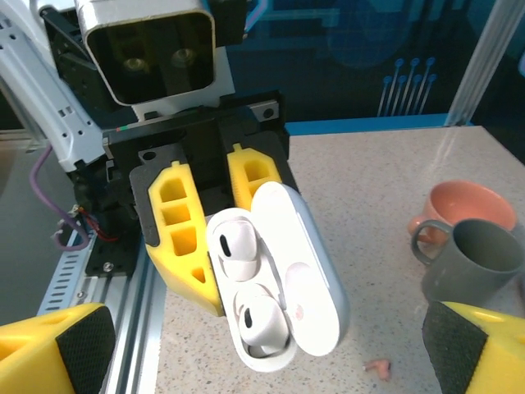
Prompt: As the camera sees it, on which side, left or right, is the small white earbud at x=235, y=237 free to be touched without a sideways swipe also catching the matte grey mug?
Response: left

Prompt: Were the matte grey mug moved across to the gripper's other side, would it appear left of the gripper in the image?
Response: yes

